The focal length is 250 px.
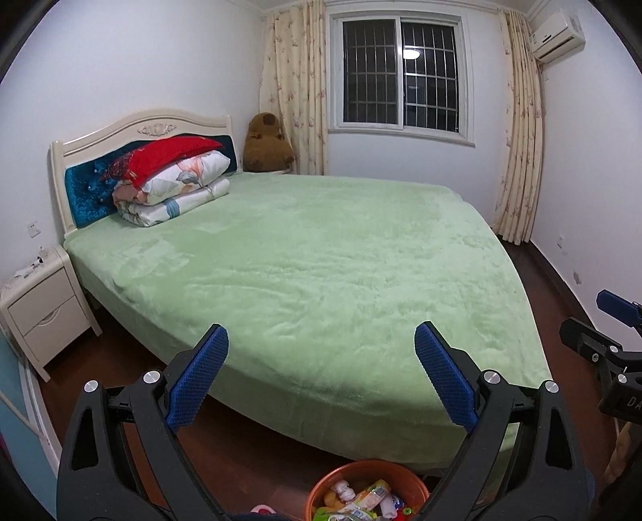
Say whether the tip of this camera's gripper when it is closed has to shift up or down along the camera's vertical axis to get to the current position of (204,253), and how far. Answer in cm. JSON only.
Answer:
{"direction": "up", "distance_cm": 5.7}

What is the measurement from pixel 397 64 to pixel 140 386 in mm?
3022

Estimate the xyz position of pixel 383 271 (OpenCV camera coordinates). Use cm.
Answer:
(14.4, 2.7, 57.4)

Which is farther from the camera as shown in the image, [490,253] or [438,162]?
[438,162]

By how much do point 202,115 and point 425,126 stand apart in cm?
224.6

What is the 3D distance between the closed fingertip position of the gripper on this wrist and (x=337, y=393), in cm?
24.9

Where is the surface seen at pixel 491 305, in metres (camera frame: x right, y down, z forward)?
(0.352, 0.096, 0.423)

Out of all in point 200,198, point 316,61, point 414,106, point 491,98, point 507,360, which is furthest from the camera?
point 414,106

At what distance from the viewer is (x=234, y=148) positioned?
220.2 centimetres

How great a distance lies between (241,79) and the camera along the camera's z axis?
6.569 feet

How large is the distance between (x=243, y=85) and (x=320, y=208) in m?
2.088

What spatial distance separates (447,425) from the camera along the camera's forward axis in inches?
10.46

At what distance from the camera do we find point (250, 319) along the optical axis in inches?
16.91

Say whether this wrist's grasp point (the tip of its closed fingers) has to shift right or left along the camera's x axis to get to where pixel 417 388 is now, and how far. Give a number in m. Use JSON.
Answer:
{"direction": "right", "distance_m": 0.131}

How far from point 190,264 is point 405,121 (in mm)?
2559

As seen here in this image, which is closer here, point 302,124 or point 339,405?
point 339,405

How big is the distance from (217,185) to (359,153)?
5.165ft

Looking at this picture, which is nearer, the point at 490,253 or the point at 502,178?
the point at 490,253

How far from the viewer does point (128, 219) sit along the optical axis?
1060mm

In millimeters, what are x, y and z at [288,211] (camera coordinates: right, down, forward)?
(-151, -216, 1061)

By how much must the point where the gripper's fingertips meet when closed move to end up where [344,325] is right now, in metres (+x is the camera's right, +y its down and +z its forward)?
(0.038, 0.076, 0.277)

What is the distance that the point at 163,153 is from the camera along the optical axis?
1.000 m

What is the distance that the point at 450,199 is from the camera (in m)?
1.272

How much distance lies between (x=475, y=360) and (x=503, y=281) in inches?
12.73

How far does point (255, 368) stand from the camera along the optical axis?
369 mm

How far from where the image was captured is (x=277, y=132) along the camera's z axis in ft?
7.900

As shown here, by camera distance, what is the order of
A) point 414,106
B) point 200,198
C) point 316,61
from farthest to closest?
point 414,106, point 316,61, point 200,198
